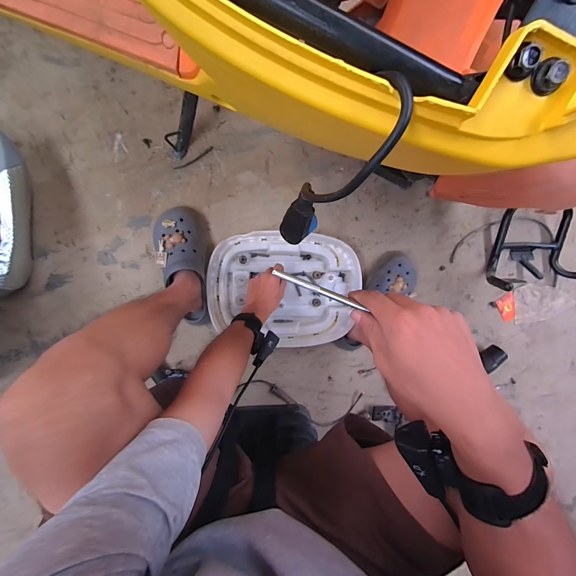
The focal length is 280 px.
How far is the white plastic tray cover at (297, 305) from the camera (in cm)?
66.9
